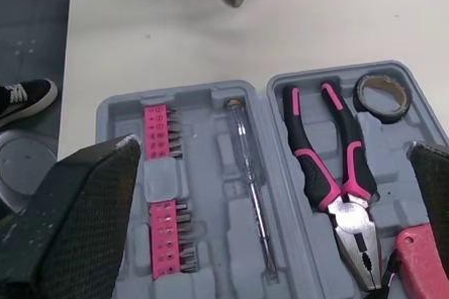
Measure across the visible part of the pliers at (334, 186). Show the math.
Real size ≈ 4.8 cm
Edge pixels: (305, 195), (373, 176)
Size in the image = √((373 - 305)² + (195 - 176)²) = 71 px
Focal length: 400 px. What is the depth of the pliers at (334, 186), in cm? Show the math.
Depth = focal length × real size / size in the image = 400 × 4.8 / 71 = 27.0 cm
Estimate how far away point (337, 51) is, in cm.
34.9
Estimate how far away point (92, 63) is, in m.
0.340
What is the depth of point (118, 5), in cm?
38.0
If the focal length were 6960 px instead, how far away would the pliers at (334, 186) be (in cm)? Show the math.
Depth = focal length × real size / size in the image = 6960 × 4.8 / 71 = 470.5 cm
